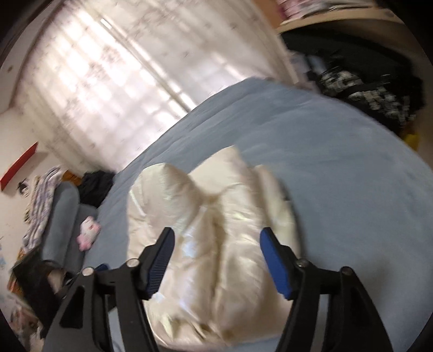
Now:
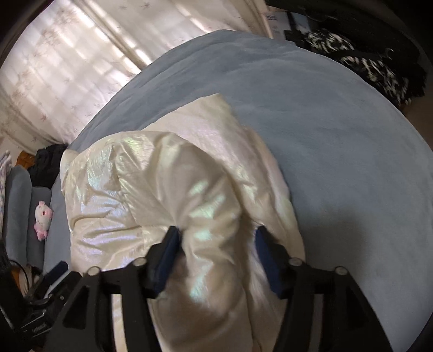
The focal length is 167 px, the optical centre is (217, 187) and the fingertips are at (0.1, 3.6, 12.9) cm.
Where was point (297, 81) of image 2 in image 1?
[310, 127]
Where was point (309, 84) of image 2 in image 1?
[318, 129]
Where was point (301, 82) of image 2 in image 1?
[312, 128]
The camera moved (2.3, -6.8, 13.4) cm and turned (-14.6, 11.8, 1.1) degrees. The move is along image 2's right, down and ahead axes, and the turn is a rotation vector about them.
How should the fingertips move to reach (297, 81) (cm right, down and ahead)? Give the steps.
Match in image 1: (310, 127)
Lens distortion: too large to triangulate
Depth by eye ~ 21.6 cm
Right of the camera ~ 13.6 cm
Down from the camera ~ -17.9 cm
Offset = (right, down, depth) - fingertips = (13.6, -17.9, 21.6) - (0.1, 3.6, 12.9) = (13.5, -21.5, 8.7) cm
Between the fingers? no
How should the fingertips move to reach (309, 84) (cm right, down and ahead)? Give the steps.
Match in image 1: (318, 129)
Lens distortion: too large to triangulate
Depth by eye ~ 20.2 cm
Right of the camera ~ 15.0 cm
Down from the camera ~ -16.7 cm
Offset = (right, down, depth) - fingertips = (15.0, -16.7, 20.2) - (0.1, 3.6, 12.9) = (14.9, -20.3, 7.3) cm
Between the fingers? no
